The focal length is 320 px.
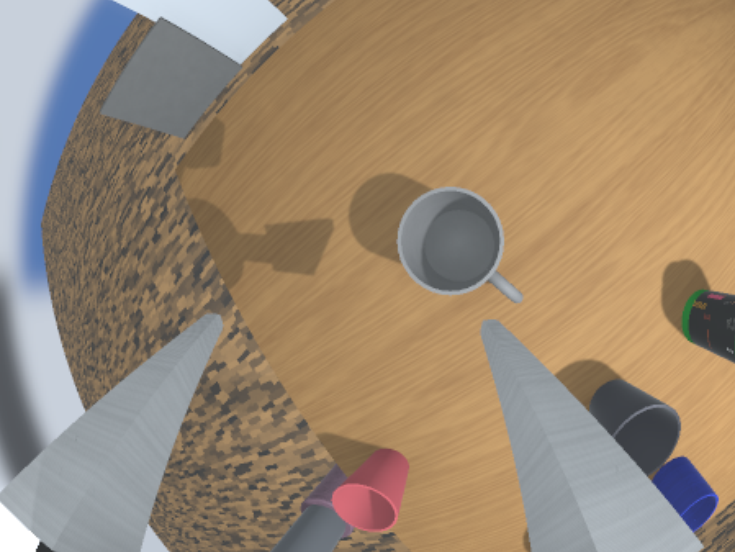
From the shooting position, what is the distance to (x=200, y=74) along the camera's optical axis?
121.3 centimetres

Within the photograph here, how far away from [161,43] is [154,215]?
106.0 cm

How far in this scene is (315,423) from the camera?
0.394 meters

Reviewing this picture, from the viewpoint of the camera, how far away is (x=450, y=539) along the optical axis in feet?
1.091

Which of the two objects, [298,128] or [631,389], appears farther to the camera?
[298,128]

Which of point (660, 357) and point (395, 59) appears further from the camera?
point (395, 59)

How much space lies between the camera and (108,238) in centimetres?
192.4

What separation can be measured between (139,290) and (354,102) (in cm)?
208.6

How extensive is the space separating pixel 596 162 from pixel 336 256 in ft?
1.028

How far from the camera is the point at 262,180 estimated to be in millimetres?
400

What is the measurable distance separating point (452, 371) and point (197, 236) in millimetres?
1553

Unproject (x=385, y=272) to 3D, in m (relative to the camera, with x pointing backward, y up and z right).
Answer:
(-0.347, 0.004, 0.020)

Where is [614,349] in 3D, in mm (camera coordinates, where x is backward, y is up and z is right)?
(-260, -80, 264)

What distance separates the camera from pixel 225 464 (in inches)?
61.36

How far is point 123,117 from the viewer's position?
1.101m

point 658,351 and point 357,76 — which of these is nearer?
point 658,351

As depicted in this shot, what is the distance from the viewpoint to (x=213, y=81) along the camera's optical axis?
130.3cm
